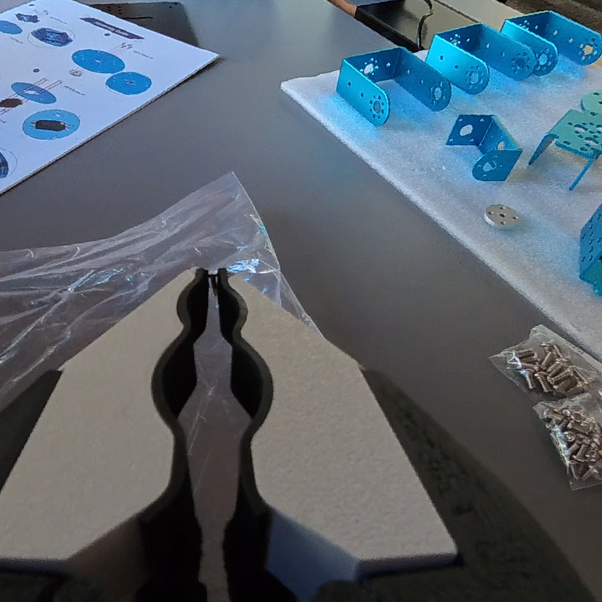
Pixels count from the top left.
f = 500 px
How far does point (489, 103) lie from the point of view of this shot? Roughly is fine.
43 centimeters.
What's the distance between the white foam sheet located at (429, 196) and point (367, 402)? Roughly is fine.
27 centimeters.
how far away is point (134, 130) from point (489, 103)
Roughly is fine.
28 centimeters.
Please tell me the depth of the white foam sheet located at (429, 196) as seen from the camera. Roughly is fine.
34 centimeters.
Tell me the distance between point (499, 245) and point (538, 41). Roughly is fine.
25 centimeters.
Would you say point (134, 130) lies more than 76 centimeters from where the camera is?
No.
is point (538, 41) nearer to camera compared to point (499, 245)
No.
I want to know how far point (35, 289) is from the camera. Roughly is fine.
24 centimeters.
